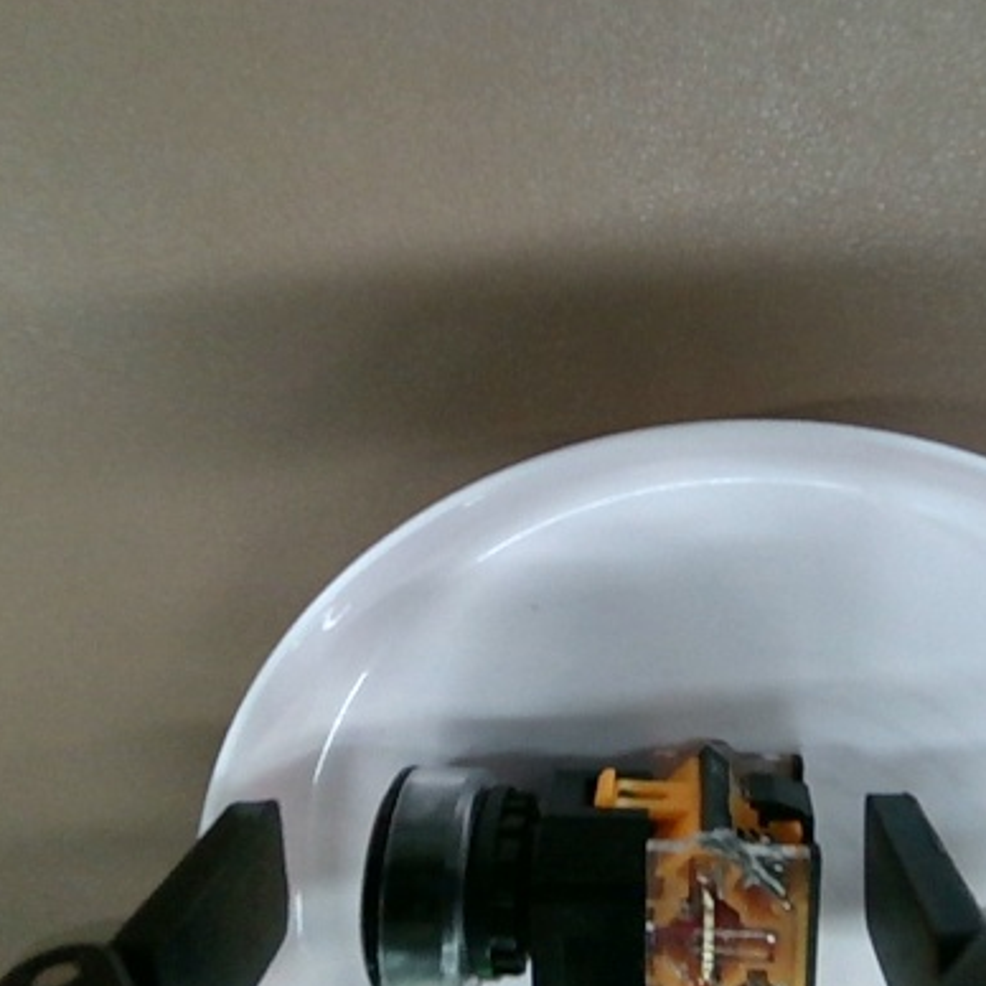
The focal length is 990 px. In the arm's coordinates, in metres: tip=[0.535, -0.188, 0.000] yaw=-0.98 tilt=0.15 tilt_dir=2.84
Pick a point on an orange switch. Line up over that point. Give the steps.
Orange switch: at (595, 903)
Where the gripper would land: (573, 814)
Error right in the image ≈ 0.007 m
Error up in the image ≈ -0.001 m
Image right, in the arm's axes = (cos(yaw), sin(yaw)) = (cos(-0.98), sin(-0.98)) = (0.557, -0.830)
Image up, in the arm's axes = (-sin(yaw), cos(yaw)) = (0.830, 0.557)
Move = error right * image right + error up * image up = 0.007 * (0.557, -0.830) + (-0.001) * (0.830, 0.557) = (0.003, -0.006) m
New position = tip + move = (0.535, -0.188) + (0.003, -0.006) = (0.538, -0.194) m
Length of the move = sqrt(0.003^2 + (-0.006)^2) = 0.007 m
Lined up already (within 0.02 m)? 0.007 < 0.02, so yes
